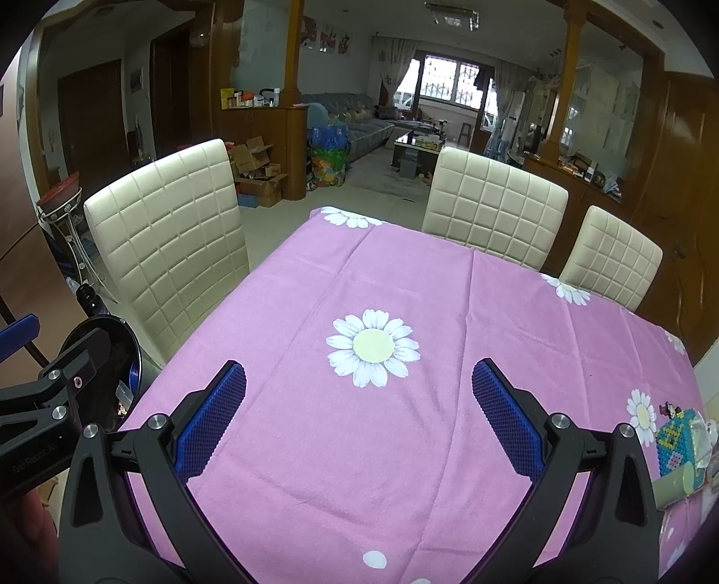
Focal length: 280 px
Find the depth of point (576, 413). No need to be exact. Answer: 32 centimetres, roughly.
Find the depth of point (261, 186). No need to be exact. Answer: 212 centimetres, roughly.
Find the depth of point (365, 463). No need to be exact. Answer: 27 centimetres, roughly.
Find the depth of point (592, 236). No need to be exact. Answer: 57 centimetres, roughly.
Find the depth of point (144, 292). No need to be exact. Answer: 49 centimetres, roughly.
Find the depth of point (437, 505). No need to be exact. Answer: 23 centimetres, roughly.
